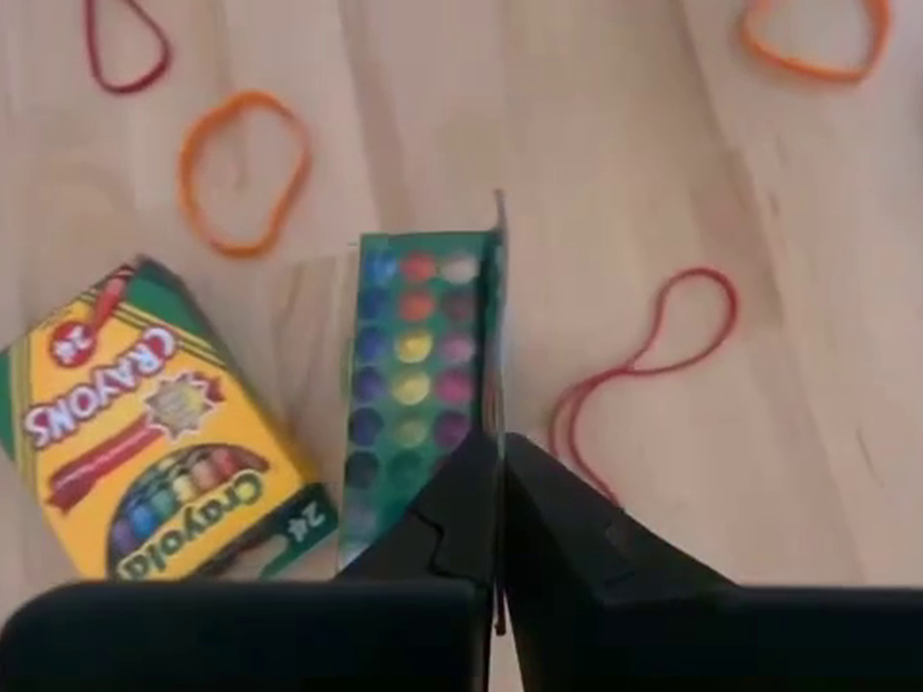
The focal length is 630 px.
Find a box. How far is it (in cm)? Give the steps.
Location: (166, 473)
Edges: (52, 314), (226, 566)
Span in the image = √((226 − 52)² + (566 − 314)²) = 306 px
Physical span ≈ 10.0 cm
Depth = focal length × physical span ÷ span in the image = 630 × 10.0 ÷ 306 = 20.6 cm
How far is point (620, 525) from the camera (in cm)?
7.1
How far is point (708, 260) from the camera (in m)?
0.233
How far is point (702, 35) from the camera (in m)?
0.252
